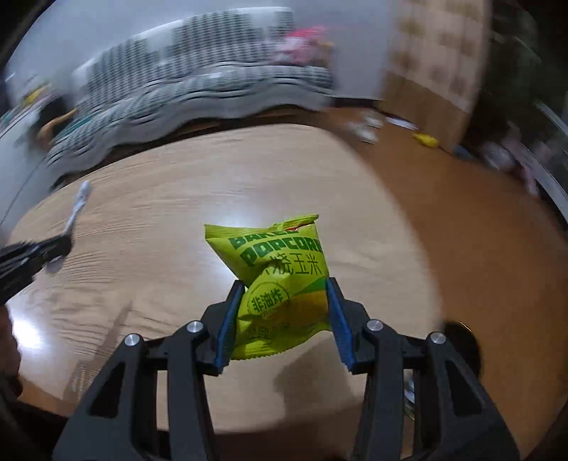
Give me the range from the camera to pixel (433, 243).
Somewhere near 77.4 centimeters.
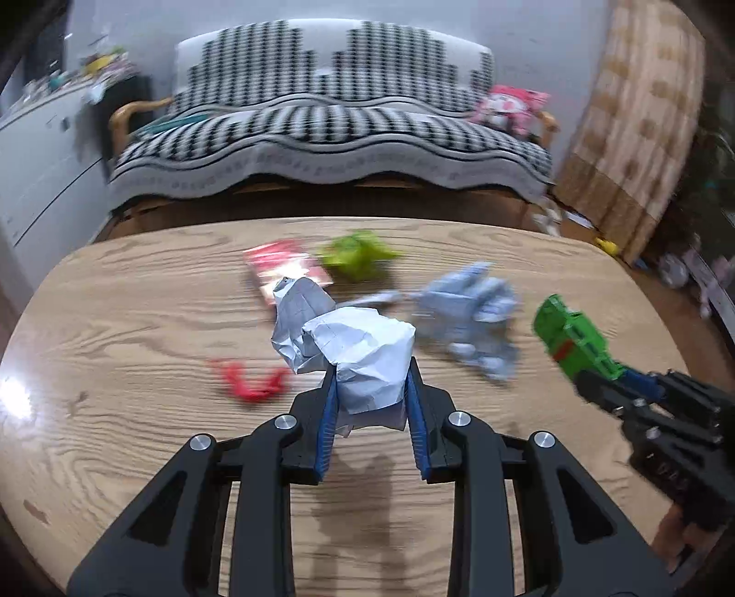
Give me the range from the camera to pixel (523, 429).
Somewhere near 20.2 centimeters.
